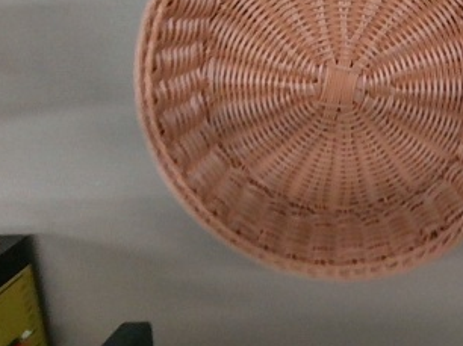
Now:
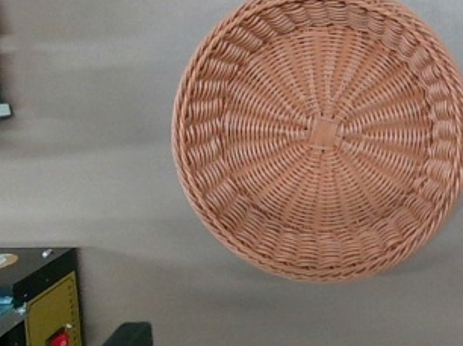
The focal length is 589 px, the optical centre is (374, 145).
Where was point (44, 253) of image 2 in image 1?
out of view
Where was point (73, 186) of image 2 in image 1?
[18, 159]
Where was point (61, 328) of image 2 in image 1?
[14, 340]
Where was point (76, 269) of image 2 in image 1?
[32, 262]
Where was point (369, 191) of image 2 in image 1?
[401, 160]
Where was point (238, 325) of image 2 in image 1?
[238, 323]
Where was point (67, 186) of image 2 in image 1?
[10, 159]
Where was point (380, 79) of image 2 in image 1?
[414, 12]
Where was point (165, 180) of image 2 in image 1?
[136, 149]
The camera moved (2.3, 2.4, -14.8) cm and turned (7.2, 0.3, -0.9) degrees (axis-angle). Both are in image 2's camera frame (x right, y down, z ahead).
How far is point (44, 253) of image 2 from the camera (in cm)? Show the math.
Same point in image 1: out of view, so can't triangulate
Estimated depth ≈ 60.9 cm
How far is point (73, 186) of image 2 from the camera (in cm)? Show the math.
Same point in image 1: (18, 159)
Lens distortion: small
Without the rotation = (18, 159) rotated by (-7.2, -0.3, 0.9) degrees = (9, 228)
Shift in x = 9 - 73 = -64 px
Pixels from centre = 9 - 374 = -365 px
Depth = (focal length · move right - pixels from centre · move ahead) / shift = (589 · 2.3 - (-365) · (-14.8)) / (-64) = (1354.7 - 5402) / (-64) = -4047.3 / (-64) = 63.2 cm
